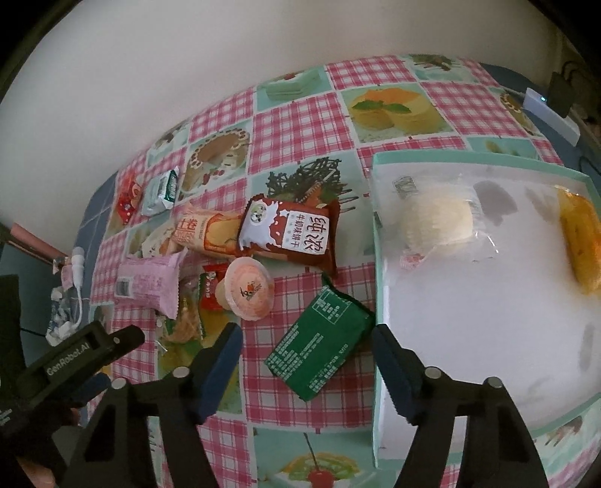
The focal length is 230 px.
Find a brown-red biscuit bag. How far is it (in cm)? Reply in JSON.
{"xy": [289, 231], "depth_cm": 16.3}
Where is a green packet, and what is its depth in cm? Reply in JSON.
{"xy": [318, 343], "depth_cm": 13.7}
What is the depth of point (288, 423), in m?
0.14
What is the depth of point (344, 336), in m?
0.13
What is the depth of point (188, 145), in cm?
30.4
